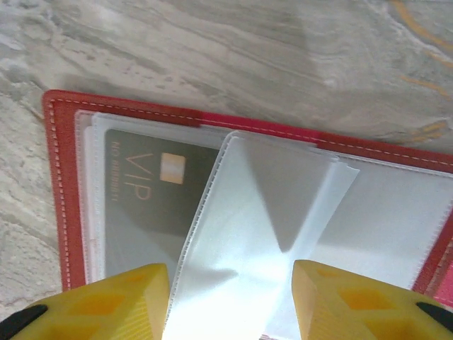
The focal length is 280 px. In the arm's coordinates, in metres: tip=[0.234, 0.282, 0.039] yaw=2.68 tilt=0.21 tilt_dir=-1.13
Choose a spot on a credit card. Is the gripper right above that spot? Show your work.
Credit card: at (145, 191)
Spot straight below the gripper: (237, 245)
Offset right in the picture ≈ -0.038 m
Offset up in the picture ≈ 0.020 m
Picture right, in the arm's axes = (cos(yaw), sin(yaw)) = (cos(2.68), sin(2.68)) = (-0.895, 0.445)
Picture up, in the arm's axes = (-sin(yaw), cos(yaw)) = (-0.445, -0.895)
Move = offset right * picture right + offset up * picture up = -0.038 * (-0.895, 0.445) + 0.020 * (-0.445, -0.895) = (0.025, -0.035) m
Target = tip + move = (0.234, 0.282) + (0.025, -0.035) = (0.259, 0.247) m
Distance to move = sqrt(0.025^2 + (-0.035)^2) = 0.043 m
Lined up (within 0.02 m)? 0.043 >= 0.02, so no
